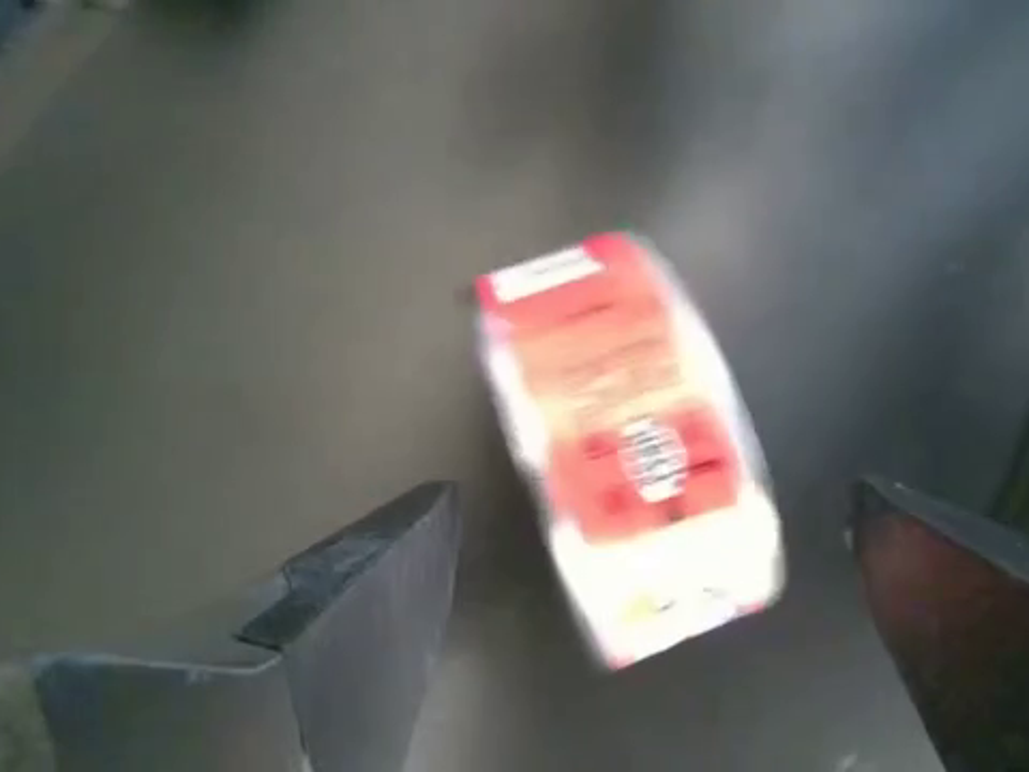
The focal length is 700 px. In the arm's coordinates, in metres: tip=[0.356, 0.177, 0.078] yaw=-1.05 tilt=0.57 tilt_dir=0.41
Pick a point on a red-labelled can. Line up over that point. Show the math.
Red-labelled can: at (627, 472)
Where the gripper would land: (662, 504)
Error right in the image ≈ -0.007 m
Error up in the image ≈ 0.004 m
Image right, in the arm's axes = (cos(yaw), sin(yaw)) = (cos(-1.05), sin(-1.05)) = (0.498, -0.867)
Image up, in the arm's axes = (-sin(yaw), cos(yaw)) = (0.867, 0.498)
Move = error right × image right + error up × image up = -0.007 × (0.498, -0.867) + 0.004 × (0.867, 0.498) = (0.000, 0.008) m
Goal = tip + move = (0.356, 0.177) + (0.000, 0.008) = (0.356, 0.185) m
Length of the move = √(0.000² + 0.008²) = 0.008 m
Lined up before the move (within 0.02 m)? 0.008 < 0.02, so yes
